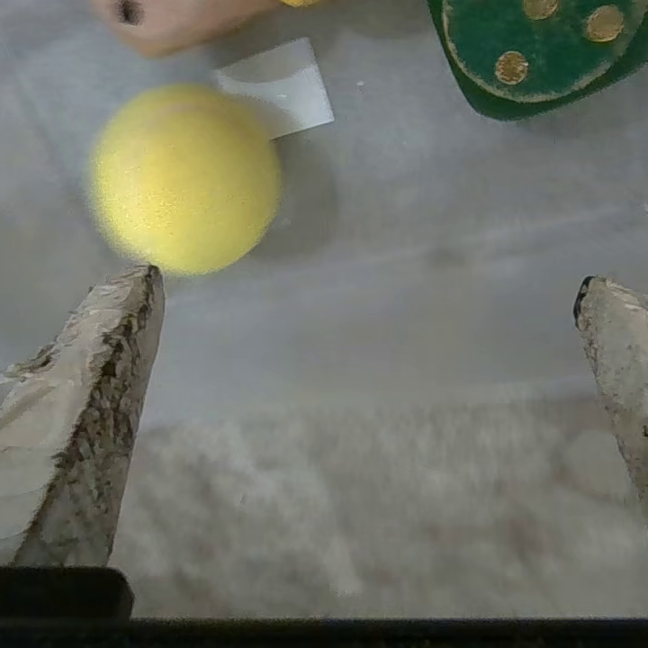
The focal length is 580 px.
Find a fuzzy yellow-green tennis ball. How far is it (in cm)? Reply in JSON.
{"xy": [185, 165], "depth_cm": 19.5}
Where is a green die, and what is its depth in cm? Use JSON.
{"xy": [537, 50], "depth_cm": 14.9}
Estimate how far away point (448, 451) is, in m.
0.295
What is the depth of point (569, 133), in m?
0.206
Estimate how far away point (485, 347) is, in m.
0.259
